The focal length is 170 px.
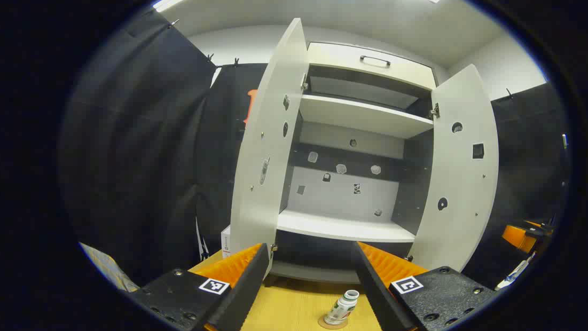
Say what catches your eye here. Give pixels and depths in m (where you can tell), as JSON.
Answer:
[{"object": "small white box", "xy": [226, 239], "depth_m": 0.476}, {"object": "small white bottle", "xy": [343, 307]}, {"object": "cabinet", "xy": [345, 226], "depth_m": 0.558}, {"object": "wooden table", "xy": [291, 316]}]

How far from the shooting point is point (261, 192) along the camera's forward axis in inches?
12.67

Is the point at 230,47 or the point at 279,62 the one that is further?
the point at 230,47

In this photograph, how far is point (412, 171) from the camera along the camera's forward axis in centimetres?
58.2

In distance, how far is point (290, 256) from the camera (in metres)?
0.56

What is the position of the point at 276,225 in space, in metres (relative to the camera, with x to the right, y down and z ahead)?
(-0.055, 0.205, 0.486)

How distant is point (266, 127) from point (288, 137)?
160 mm

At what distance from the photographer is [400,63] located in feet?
1.51

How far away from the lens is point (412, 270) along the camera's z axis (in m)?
0.07

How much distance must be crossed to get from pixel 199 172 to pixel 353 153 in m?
0.94

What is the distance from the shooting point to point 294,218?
1.961 ft

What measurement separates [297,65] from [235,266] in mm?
482

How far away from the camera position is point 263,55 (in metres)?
1.11

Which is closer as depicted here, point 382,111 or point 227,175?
point 382,111

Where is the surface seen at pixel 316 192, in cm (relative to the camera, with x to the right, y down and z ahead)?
(10.3, 14.2, 75.9)

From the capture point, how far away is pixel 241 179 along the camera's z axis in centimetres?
23.2

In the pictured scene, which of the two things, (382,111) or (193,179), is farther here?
(193,179)

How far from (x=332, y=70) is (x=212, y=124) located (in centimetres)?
85.7
